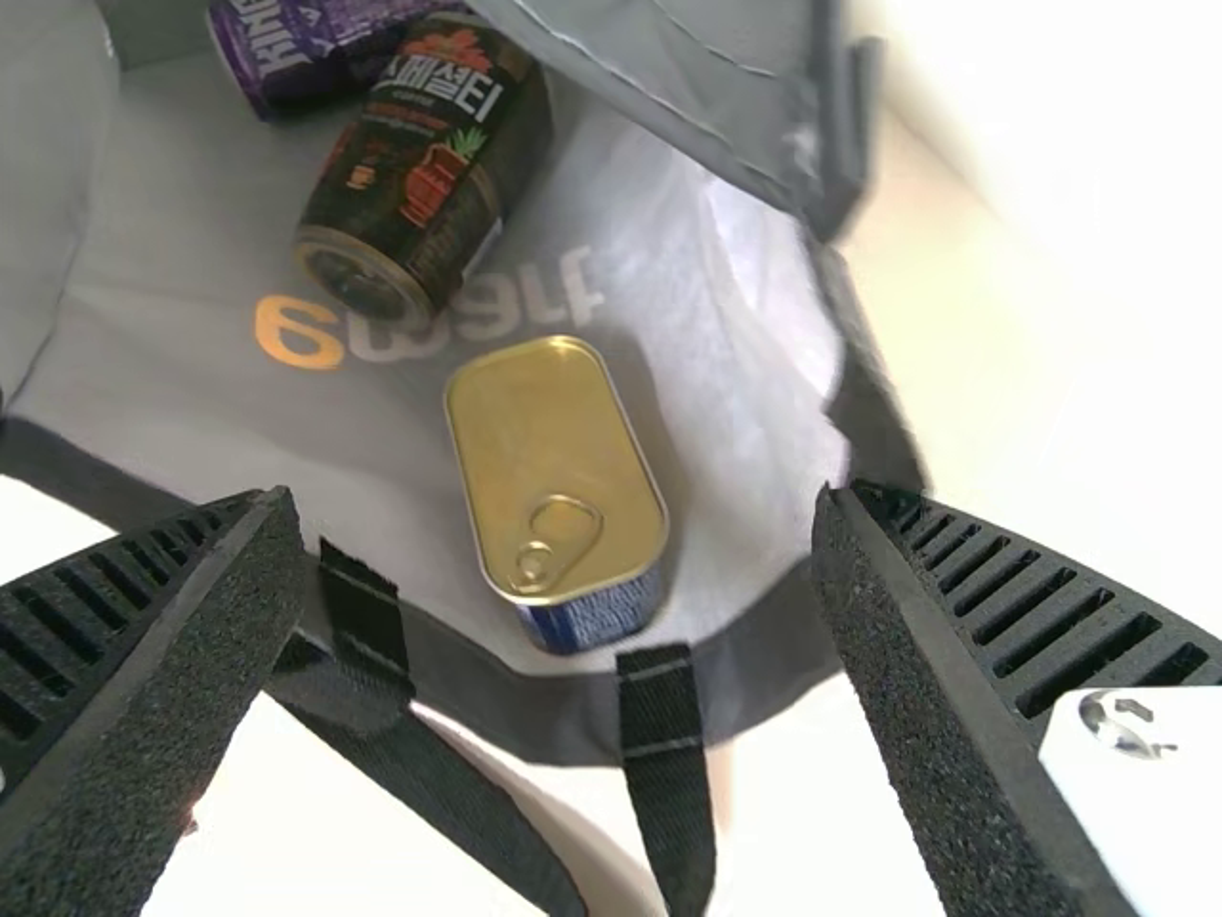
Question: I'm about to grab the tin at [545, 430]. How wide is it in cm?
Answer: 5.6 centimeters or so.

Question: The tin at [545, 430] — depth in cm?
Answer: It's 24.2 centimeters away.

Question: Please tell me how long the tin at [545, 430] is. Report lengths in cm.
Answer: 10.7 centimeters, roughly.

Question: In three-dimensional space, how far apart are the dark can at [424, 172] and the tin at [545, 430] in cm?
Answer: That's roughly 12.1 centimeters.

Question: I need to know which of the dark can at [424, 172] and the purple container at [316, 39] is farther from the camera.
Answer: The purple container.

